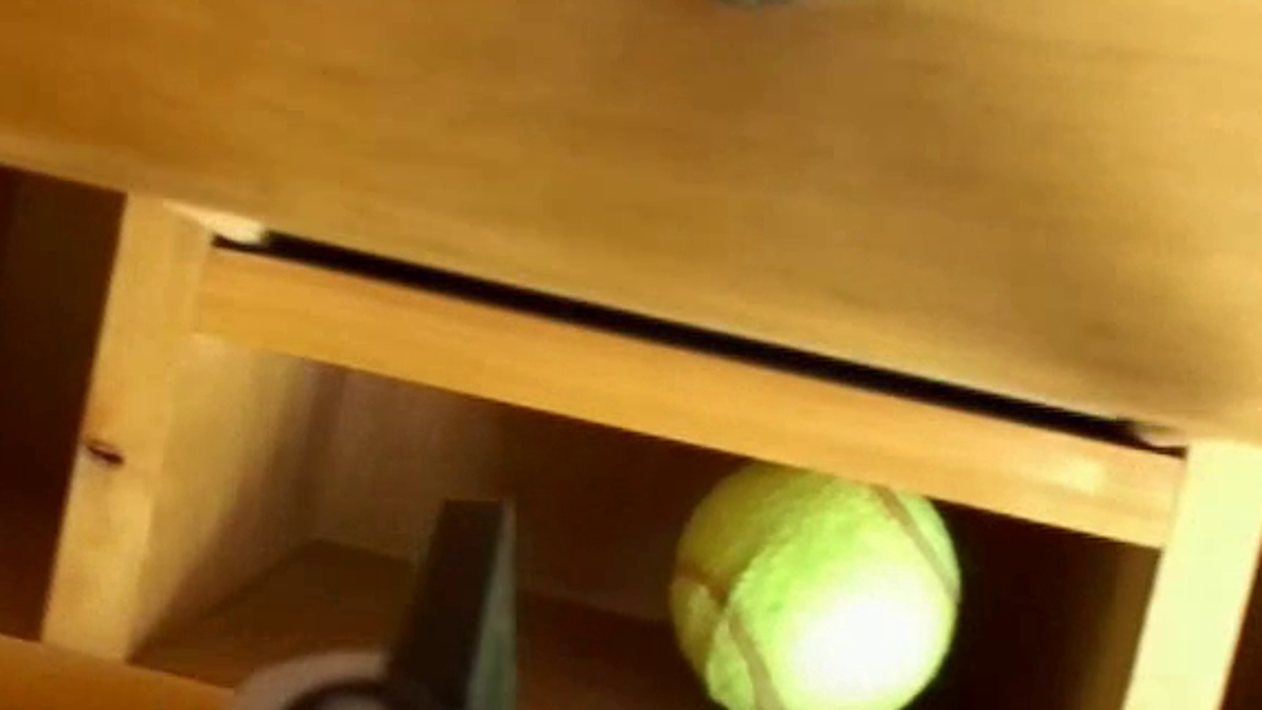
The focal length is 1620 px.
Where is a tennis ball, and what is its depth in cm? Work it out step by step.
Location: (813, 569)
Edges: (673, 576), (950, 633)
Apparent span = sqrt((950 - 673)^2 + (633 - 576)^2) = 283 px
Actual span: about 5.8 cm
Distance from the camera = focal length * actual span / apparent span = 1620 * 5.8 / 283 = 33.2 cm
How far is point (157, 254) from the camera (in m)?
0.30
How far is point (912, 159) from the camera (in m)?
0.18
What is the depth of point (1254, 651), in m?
0.42
